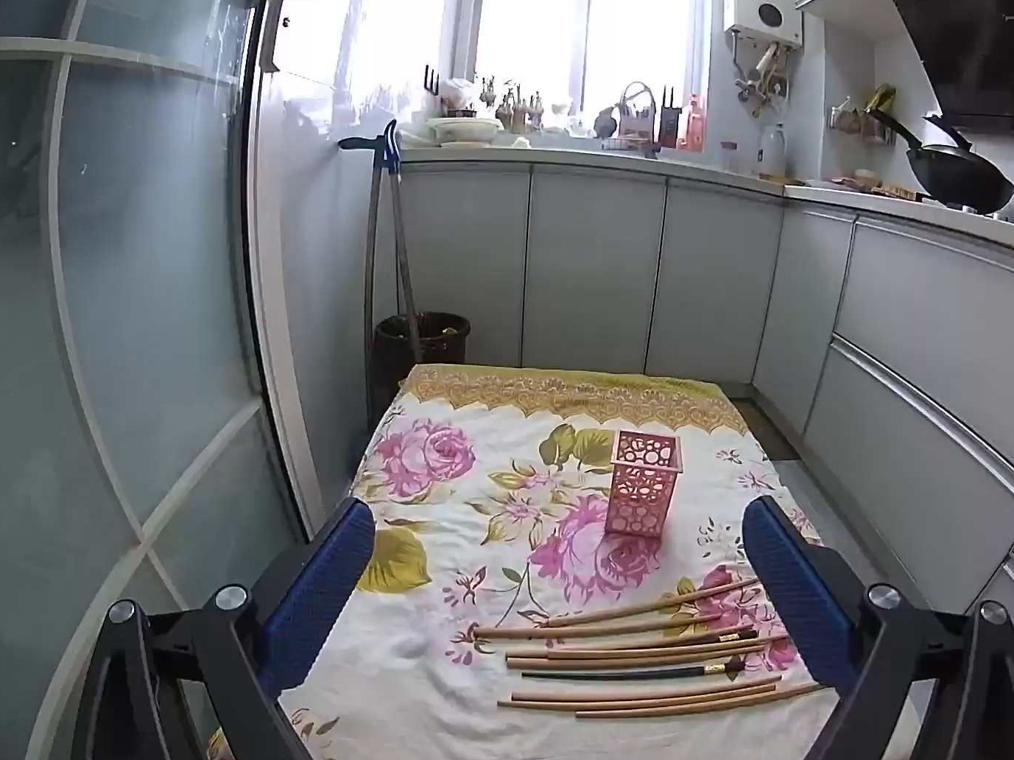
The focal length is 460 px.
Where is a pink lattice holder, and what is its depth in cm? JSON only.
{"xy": [628, 507], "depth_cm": 49.2}
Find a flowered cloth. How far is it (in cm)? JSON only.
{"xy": [485, 498], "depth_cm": 54.8}
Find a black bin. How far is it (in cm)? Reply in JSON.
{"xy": [444, 331], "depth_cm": 112.0}
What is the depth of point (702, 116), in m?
1.638
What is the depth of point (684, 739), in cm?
26.5
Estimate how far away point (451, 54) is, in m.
1.584
